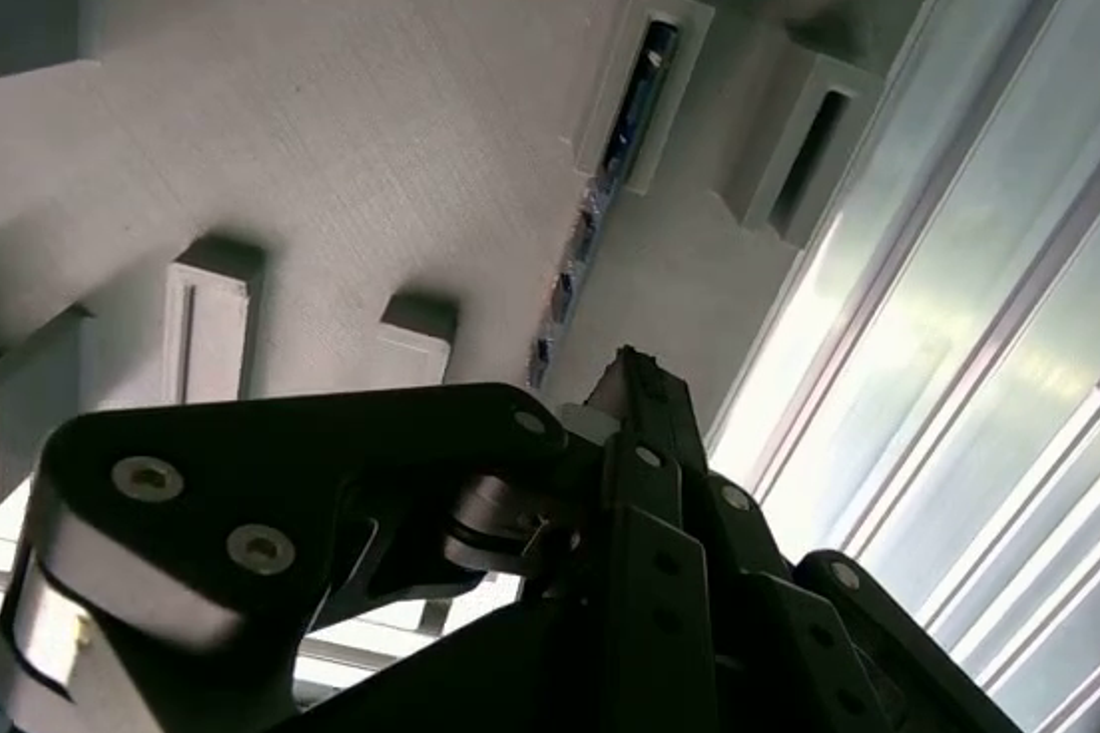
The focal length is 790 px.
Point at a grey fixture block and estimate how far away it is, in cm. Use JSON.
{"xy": [218, 275], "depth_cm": 17.6}
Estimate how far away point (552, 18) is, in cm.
16.0
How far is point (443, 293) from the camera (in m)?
0.192
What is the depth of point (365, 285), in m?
0.190
